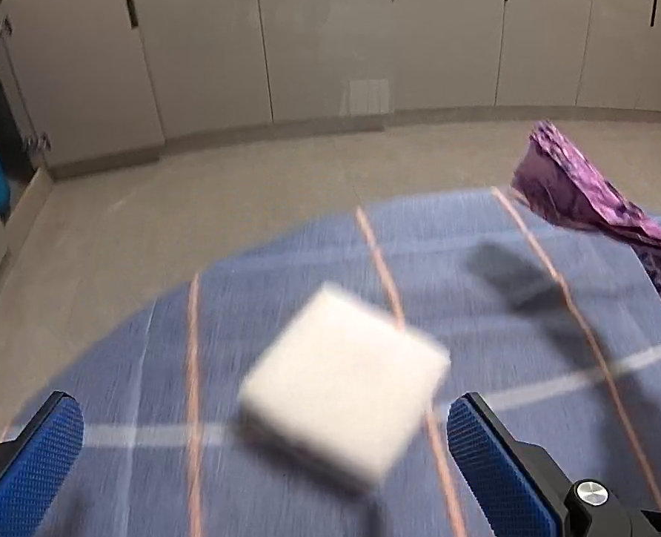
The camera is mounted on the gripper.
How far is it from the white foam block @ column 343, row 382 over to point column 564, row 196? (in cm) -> 12.0 cm
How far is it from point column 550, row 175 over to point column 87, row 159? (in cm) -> 160.7 cm
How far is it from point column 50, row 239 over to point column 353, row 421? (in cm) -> 138.6 cm
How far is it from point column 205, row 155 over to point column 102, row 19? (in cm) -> 60.4 cm
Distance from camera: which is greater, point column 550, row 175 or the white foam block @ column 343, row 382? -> point column 550, row 175
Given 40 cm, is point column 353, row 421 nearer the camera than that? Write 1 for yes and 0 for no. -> 1
